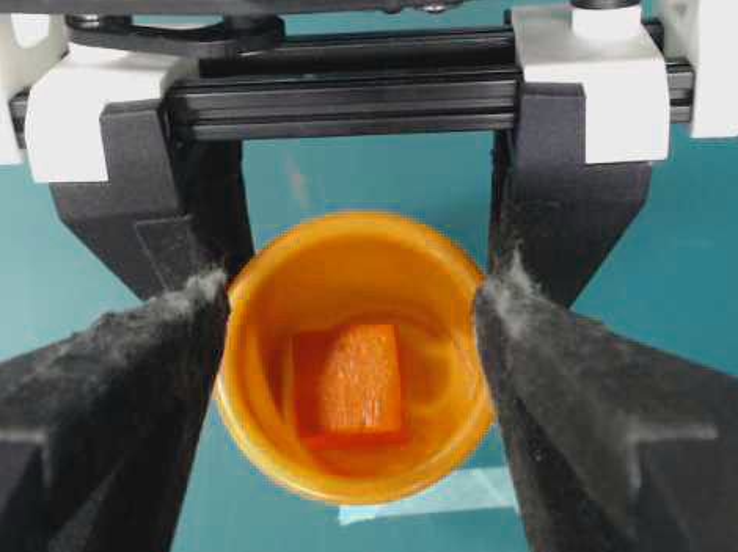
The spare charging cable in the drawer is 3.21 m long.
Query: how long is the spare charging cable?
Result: 3.21 m
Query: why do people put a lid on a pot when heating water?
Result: It keeps the heat in so the water boils faster.
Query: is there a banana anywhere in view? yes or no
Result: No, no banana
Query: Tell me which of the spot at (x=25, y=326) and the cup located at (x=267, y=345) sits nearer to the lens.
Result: the cup located at (x=267, y=345)
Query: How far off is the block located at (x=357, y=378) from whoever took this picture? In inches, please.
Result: 6.6 inches
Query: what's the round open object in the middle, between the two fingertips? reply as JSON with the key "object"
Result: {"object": "cup"}
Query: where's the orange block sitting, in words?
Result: Inside the yellow-orange cup
